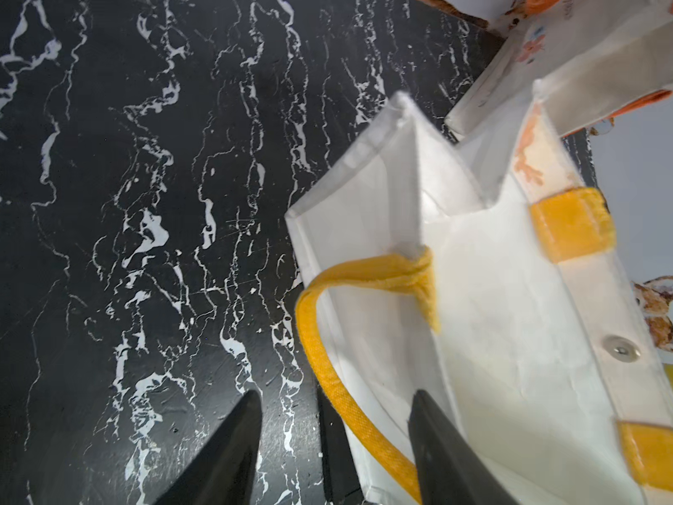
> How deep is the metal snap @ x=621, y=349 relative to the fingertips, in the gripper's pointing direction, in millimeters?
67 mm.
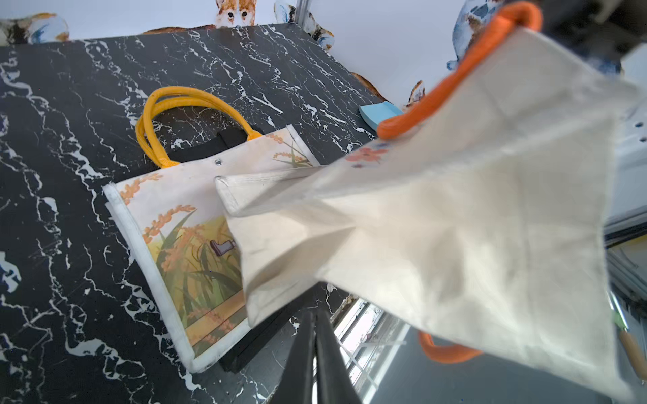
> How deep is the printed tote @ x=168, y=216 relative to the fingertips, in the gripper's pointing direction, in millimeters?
205 mm.
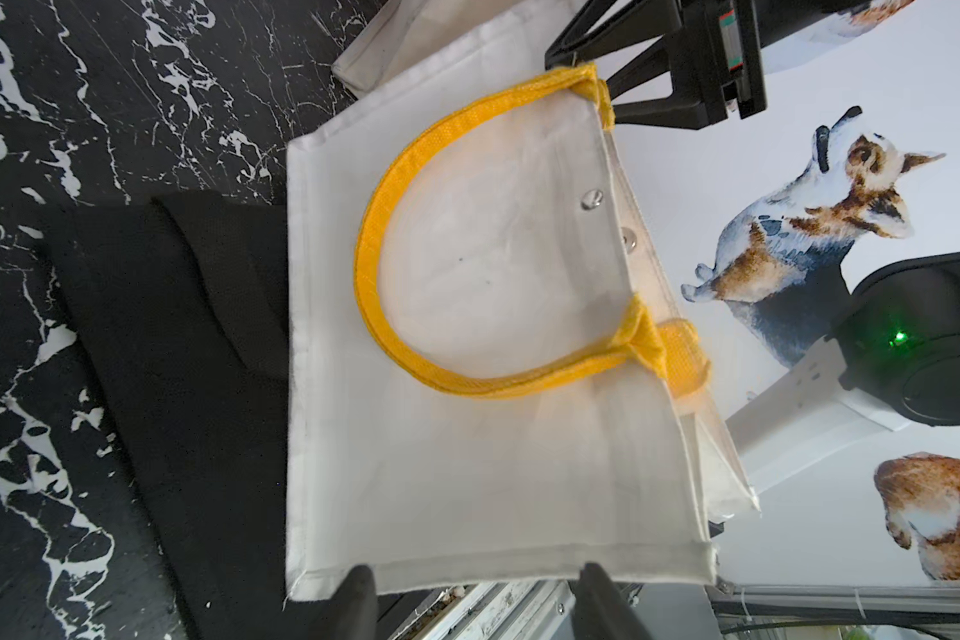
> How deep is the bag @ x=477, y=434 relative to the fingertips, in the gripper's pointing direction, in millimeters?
103 mm.
